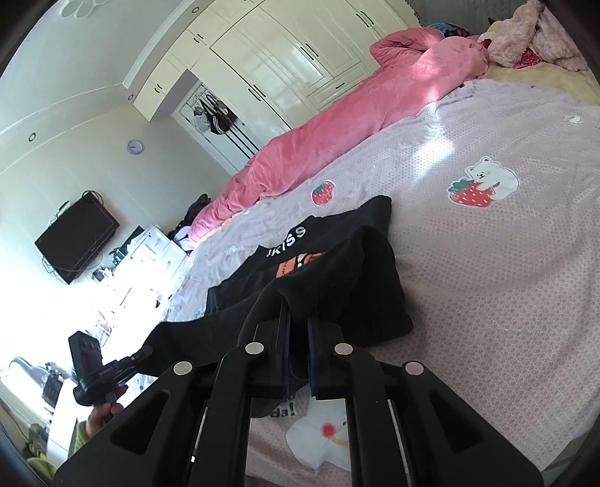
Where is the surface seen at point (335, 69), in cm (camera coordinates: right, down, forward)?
(40.7, -196.1, 197.4)

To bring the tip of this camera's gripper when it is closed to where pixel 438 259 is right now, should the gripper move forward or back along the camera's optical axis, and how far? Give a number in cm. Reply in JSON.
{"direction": "forward", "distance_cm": 5.8}

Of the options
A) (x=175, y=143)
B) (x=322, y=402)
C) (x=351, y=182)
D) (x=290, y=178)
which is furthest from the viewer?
(x=175, y=143)

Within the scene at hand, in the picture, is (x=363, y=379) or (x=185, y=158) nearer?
(x=363, y=379)

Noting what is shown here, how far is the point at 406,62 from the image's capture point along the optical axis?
1.815 ft

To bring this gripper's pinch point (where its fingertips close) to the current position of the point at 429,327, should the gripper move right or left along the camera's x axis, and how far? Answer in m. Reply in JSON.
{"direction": "right", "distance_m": 0.093}

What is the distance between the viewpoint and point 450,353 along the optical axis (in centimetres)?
11.7

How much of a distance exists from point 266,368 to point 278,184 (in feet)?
2.117

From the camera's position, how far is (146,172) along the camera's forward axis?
2.178m

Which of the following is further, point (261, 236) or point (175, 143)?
point (175, 143)

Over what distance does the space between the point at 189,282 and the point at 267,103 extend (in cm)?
240.6

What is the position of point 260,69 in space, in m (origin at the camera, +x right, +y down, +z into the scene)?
(-0.428, -2.020, 2.026)

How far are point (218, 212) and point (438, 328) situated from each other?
1.040 m

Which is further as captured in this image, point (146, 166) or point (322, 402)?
point (146, 166)

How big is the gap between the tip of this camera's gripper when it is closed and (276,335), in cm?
4.3

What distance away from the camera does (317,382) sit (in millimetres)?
64

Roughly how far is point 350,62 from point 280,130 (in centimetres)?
119.5

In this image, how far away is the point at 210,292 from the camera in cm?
47.1

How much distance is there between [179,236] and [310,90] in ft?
6.885

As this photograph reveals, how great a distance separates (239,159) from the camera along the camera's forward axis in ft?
11.170

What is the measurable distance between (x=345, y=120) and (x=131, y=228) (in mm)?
2183

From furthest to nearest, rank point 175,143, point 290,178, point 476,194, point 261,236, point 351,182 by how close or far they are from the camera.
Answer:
1. point 175,143
2. point 290,178
3. point 261,236
4. point 351,182
5. point 476,194

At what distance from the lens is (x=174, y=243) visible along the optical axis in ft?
5.981

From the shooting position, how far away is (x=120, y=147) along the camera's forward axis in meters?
1.936

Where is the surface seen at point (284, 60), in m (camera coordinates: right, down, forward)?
(-0.160, -2.082, 1.941)

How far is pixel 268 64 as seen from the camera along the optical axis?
1.982 meters

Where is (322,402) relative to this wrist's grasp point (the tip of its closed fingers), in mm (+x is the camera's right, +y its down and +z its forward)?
(20, 99, 37)
